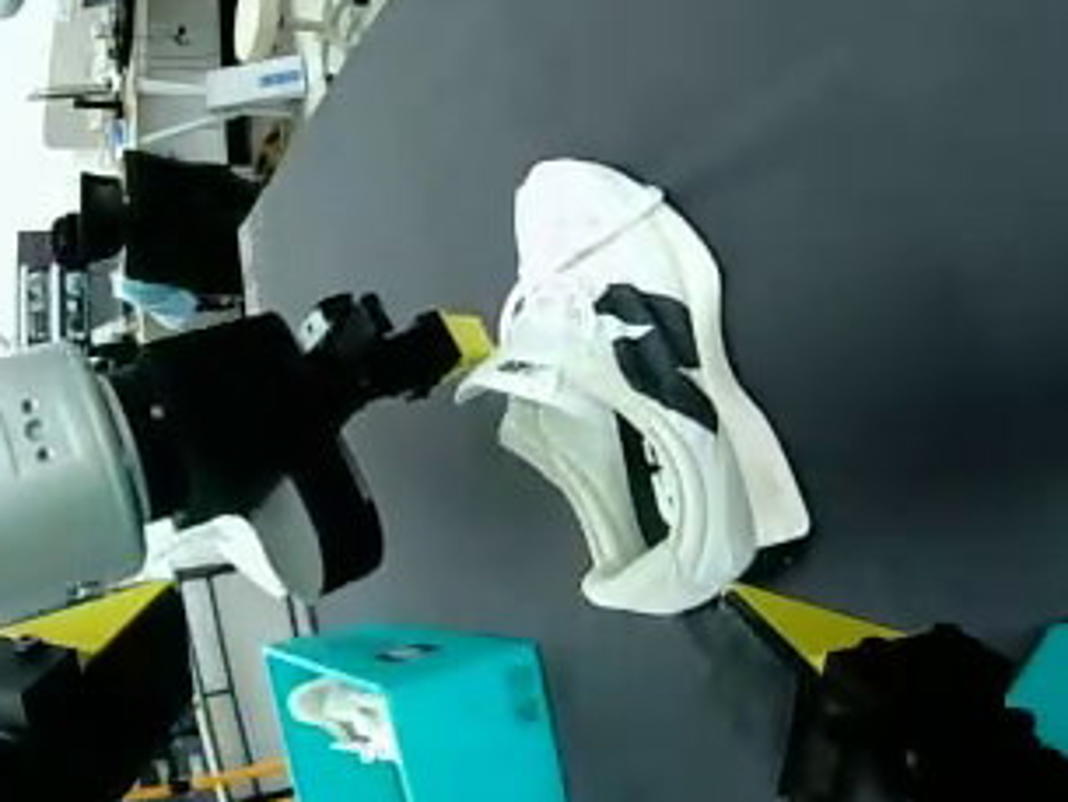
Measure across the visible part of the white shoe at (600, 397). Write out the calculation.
True span ~ 13.6 cm
Edges: (515, 452), (719, 323)
Span in the image = sqrt((719 - 515)**2 + (452 - 323)**2) = 241 px
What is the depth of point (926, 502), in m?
0.30
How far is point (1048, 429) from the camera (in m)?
0.24
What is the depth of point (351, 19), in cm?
266.3
